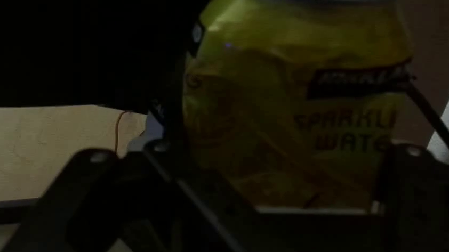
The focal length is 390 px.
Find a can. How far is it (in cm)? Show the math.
Location: (299, 55)
Endpoints: (184, 73), (402, 99)
Size in the image = sqrt((402 - 184)**2 + (99 - 73)**2) = 220 px
True size ~ 6.7 cm
Depth = focal length * true size / size in the image = 390 * 6.7 / 220 = 11.9 cm
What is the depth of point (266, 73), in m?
0.115
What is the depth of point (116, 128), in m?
0.647
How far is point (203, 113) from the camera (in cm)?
12.6
